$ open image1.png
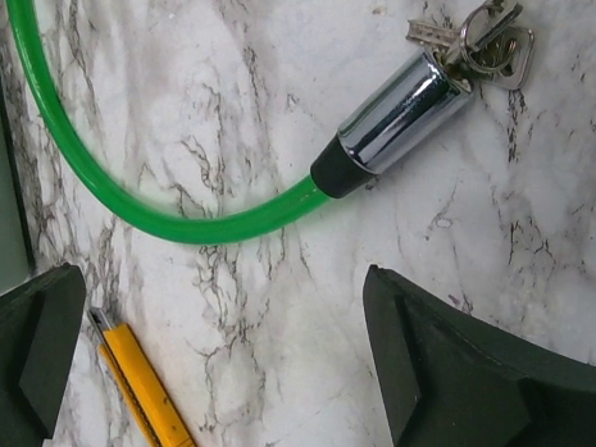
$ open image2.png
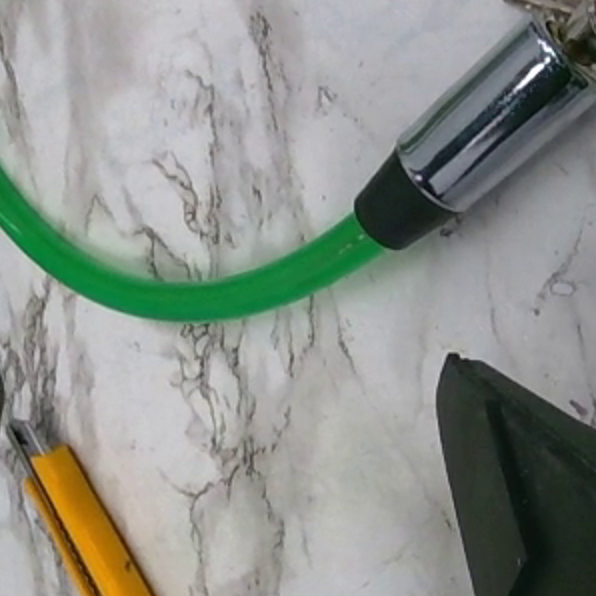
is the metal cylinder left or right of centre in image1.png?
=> Right
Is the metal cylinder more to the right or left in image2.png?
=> Right
